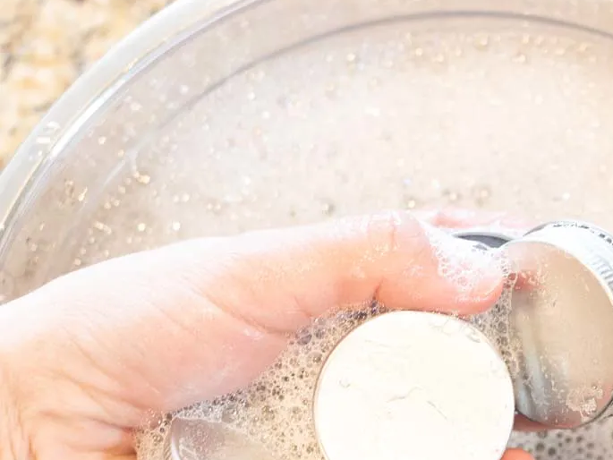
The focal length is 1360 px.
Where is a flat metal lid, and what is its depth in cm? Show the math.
Pixel: (413, 407)
Endpoints: (313, 416), (514, 400)
Span in pixels = sqrt((514 - 313)**2 + (416 - 400)**2) = 202 px
True span ~ 4.8 cm
Distance = focal length * true span / span in pixels = 1360 * 4.8 / 202 = 32.3 cm
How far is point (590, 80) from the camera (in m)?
0.385
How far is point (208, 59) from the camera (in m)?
0.375
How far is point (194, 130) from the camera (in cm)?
38.5
